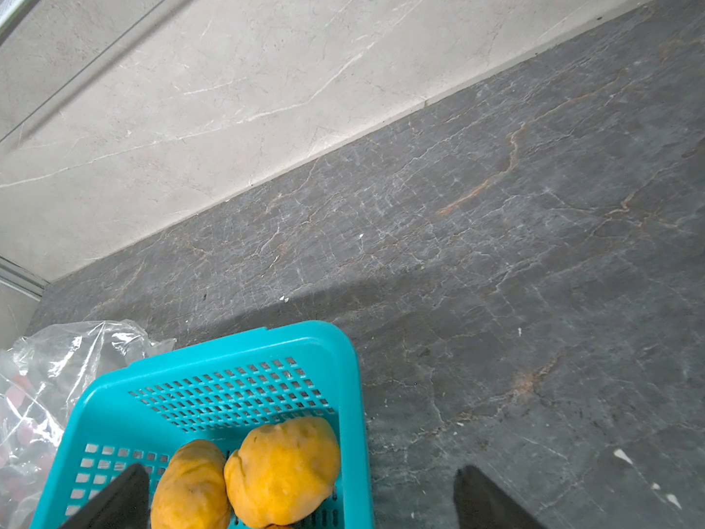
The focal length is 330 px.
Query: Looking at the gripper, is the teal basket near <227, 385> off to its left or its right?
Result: Left.
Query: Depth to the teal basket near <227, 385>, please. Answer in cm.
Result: 25.6 cm.
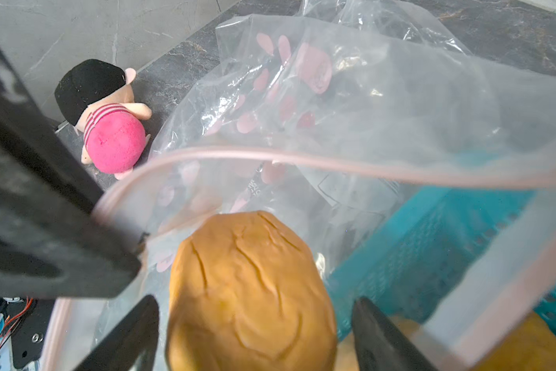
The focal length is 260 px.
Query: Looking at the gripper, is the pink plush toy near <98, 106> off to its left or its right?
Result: Left.
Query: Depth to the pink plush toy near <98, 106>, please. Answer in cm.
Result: 39.3 cm.
